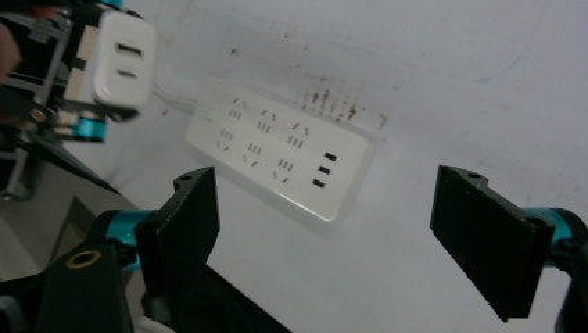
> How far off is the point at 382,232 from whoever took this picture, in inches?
11.3in.
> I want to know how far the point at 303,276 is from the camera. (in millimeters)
318mm.
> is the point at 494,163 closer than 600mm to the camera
Yes.
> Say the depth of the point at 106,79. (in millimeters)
155mm.
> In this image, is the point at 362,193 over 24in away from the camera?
No.
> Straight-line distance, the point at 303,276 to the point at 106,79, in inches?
10.0in.
